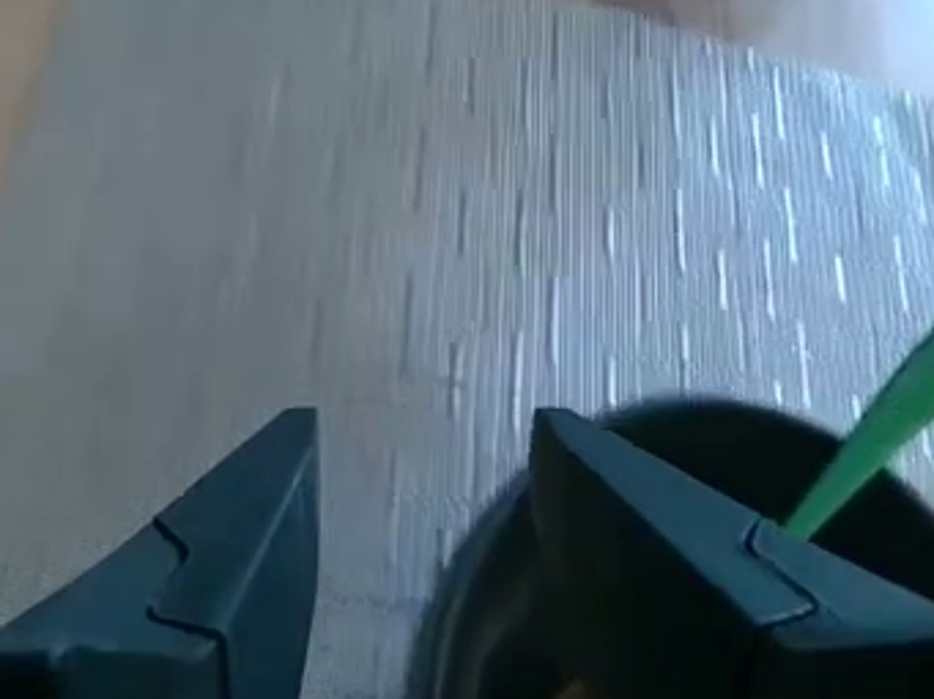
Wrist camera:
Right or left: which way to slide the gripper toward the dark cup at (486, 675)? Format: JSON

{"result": "right"}

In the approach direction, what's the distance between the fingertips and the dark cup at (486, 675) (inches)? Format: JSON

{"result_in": 3.2}

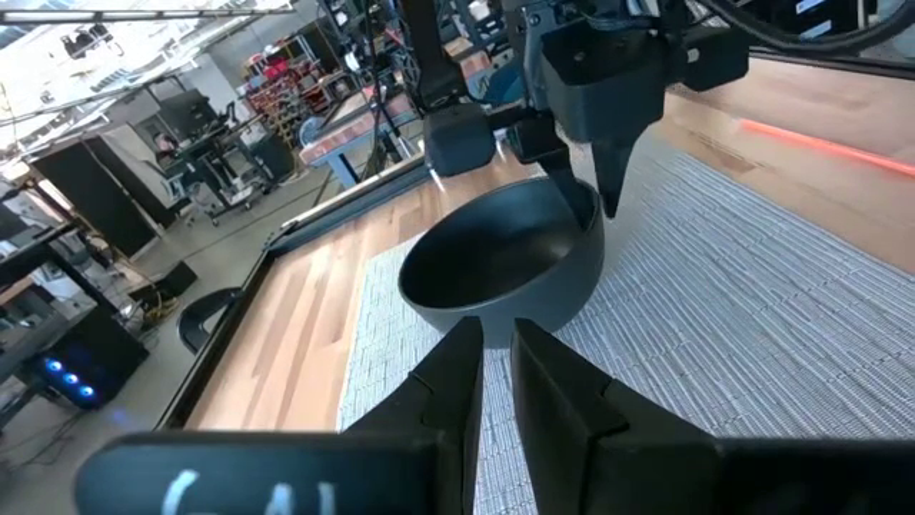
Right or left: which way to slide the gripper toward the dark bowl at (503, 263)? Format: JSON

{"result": "right"}

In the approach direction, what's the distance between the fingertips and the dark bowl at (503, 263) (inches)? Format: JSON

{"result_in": 10.5}

